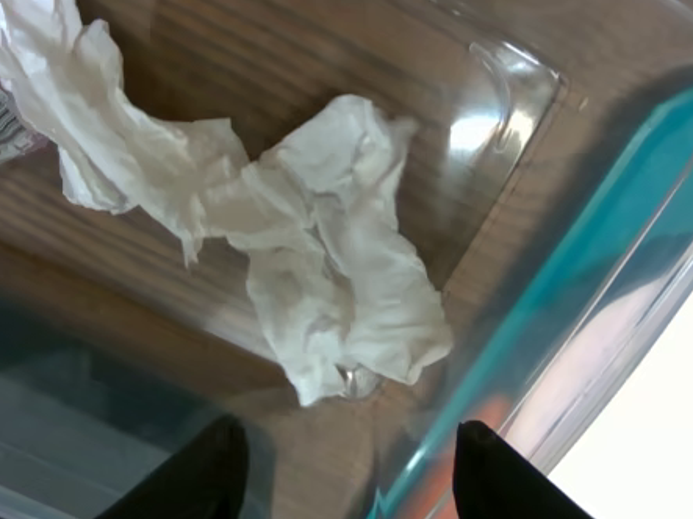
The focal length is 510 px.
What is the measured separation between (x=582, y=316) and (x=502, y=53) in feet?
0.342

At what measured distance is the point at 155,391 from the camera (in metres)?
0.241

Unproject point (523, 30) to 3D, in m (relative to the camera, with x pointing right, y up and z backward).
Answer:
(0.061, 0.080, -0.175)

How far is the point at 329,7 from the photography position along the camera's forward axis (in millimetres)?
179

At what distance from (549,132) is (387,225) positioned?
0.234 feet

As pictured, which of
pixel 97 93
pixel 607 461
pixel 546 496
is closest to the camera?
pixel 546 496

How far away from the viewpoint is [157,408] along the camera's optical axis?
9.57 inches

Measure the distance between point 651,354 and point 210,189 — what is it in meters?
0.182

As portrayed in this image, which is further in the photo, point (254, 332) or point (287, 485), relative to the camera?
point (287, 485)

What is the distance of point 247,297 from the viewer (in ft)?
0.724

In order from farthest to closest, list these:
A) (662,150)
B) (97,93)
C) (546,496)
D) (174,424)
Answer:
1. (174,424)
2. (662,150)
3. (97,93)
4. (546,496)

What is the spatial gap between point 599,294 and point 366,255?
0.094 metres

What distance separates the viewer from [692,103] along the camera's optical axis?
0.176 m

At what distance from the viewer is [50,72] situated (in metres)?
0.158

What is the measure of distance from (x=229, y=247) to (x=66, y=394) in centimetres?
11.7

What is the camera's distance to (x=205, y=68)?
0.190 meters

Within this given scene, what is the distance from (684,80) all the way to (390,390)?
0.166 meters

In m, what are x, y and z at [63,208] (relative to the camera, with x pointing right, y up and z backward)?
(-0.119, 0.021, -0.214)

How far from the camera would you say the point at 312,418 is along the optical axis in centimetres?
23.8

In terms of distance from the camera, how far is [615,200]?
0.190 metres

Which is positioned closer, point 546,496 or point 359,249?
point 546,496

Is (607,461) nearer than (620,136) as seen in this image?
No

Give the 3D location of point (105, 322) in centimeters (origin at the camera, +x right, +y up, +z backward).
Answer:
(-11.0, -2.9, -23.1)
